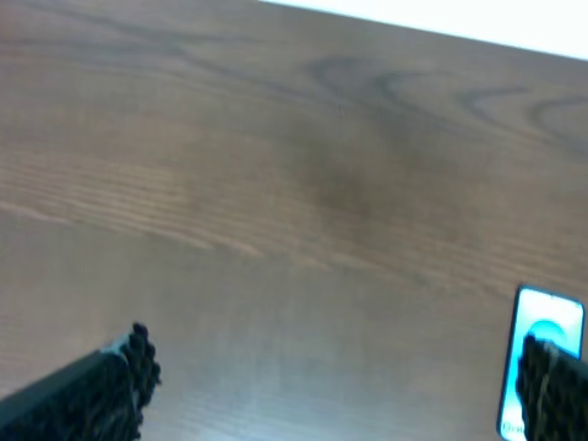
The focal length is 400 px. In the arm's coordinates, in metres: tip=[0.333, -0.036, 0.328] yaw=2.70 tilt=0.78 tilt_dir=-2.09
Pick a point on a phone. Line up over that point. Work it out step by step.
Phone: at (548, 317)
Where the gripper would land: (313, 353)
Offset right in the image ≈ 0.254 m
Offset up in the image ≈ 0.038 m
Image right, in the arm's axes = (cos(yaw), sin(yaw)) = (cos(2.70), sin(2.70)) = (-0.904, 0.427)
Image up, in the arm's axes = (-sin(yaw), cos(yaw)) = (-0.427, -0.904)
Move = offset right · image right + offset up · image up = 0.254 · (-0.904, 0.427) + 0.038 · (-0.427, -0.904) = (-0.246, 0.074) m
Target = tip + move = (0.333, -0.036) + (-0.246, 0.074) = (0.087, 0.038) m
Length of the move = √((-0.246)² + 0.074²) = 0.257 m
Lined up before moving (within 0.02 m)? 0.257 ≥ 0.02, so no
